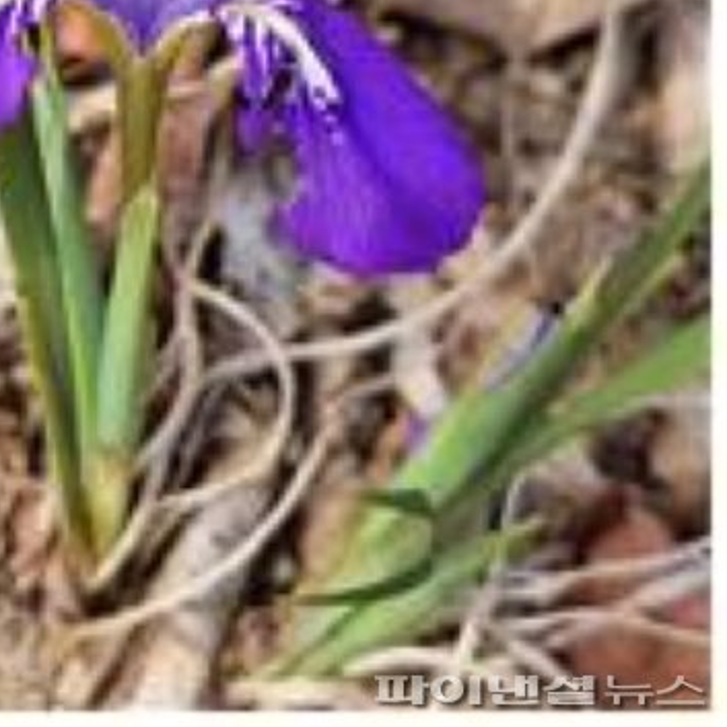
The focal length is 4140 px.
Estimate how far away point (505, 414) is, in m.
0.27
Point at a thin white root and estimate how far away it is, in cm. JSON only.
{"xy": [528, 223], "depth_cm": 30.2}
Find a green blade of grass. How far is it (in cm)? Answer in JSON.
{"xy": [509, 419], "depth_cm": 27.1}
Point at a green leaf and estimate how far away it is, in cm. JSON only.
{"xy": [71, 254], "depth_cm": 26.7}
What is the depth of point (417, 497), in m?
0.27
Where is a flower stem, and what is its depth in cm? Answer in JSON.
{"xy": [126, 303], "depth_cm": 26.4}
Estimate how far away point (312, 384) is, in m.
0.30
